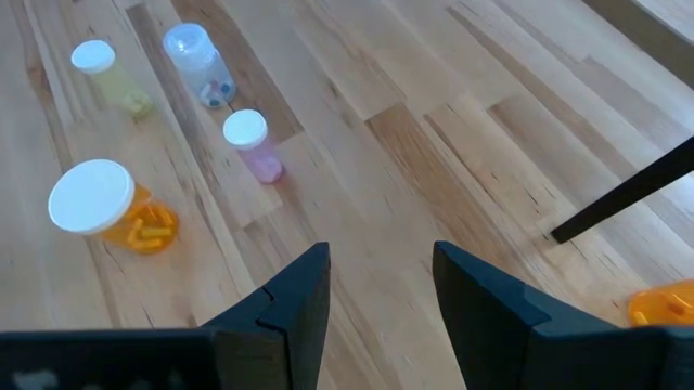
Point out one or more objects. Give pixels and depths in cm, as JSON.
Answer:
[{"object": "large orange bottle", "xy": [110, 211], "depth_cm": 19.5}]

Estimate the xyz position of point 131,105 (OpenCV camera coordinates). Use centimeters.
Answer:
(-18.5, -7.7, 29.0)

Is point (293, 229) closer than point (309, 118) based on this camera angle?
Yes

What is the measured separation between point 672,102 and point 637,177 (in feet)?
0.637

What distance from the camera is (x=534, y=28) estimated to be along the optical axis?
1.052ft

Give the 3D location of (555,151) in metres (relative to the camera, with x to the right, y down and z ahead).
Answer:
(0.158, -0.036, 0.271)

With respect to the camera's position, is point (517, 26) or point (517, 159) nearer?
point (517, 159)

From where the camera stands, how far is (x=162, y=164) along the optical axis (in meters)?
0.281

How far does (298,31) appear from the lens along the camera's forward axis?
33.2 cm

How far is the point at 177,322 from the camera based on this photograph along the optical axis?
0.761 ft

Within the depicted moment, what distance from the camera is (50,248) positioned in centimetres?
25.6

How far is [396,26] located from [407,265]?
0.742 feet

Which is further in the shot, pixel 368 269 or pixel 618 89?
pixel 618 89

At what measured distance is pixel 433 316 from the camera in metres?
0.227

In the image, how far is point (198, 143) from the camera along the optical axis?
0.942 ft

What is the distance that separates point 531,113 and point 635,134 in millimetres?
80

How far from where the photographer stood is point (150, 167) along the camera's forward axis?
28.0cm

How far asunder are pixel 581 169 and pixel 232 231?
26.6 centimetres
